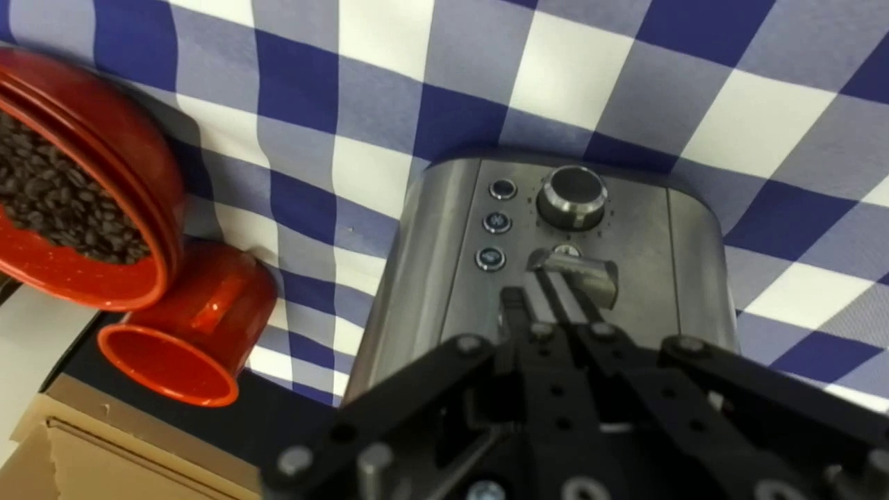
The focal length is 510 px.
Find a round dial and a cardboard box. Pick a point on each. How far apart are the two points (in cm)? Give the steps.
Round dial: pixel (574, 195), depth ≈ 20.7 cm
Cardboard box: pixel (104, 452), depth ≈ 76.3 cm
Difference in the image plane ≈ 65.1 cm
Depth difference = 76.3 - 20.7 = 55.6 cm
Straight-line distance = sqrt(difference in the image plane^2 + depth difference^2) = sqrt(65.1^2 + 55.6^2) = 85.6 cm
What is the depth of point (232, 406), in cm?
80.9
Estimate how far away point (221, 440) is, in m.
0.776
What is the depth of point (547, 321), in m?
0.135
